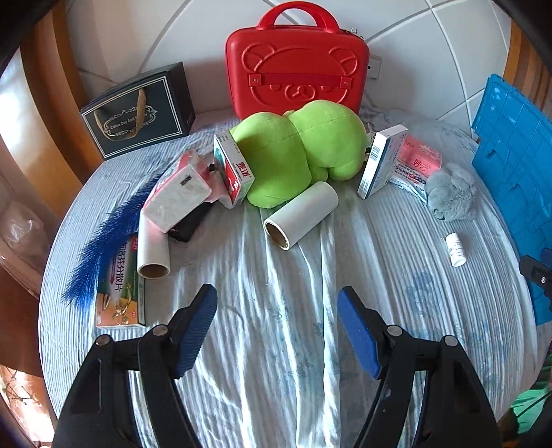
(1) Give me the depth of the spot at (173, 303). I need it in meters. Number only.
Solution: 0.236
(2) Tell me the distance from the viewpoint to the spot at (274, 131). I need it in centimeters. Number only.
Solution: 24.0
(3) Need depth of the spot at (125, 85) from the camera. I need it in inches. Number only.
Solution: 11.9
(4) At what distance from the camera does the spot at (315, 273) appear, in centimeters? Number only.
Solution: 25.4
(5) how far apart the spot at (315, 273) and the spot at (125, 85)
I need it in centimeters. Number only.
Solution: 55.5
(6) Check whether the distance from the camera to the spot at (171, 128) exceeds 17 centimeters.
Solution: yes
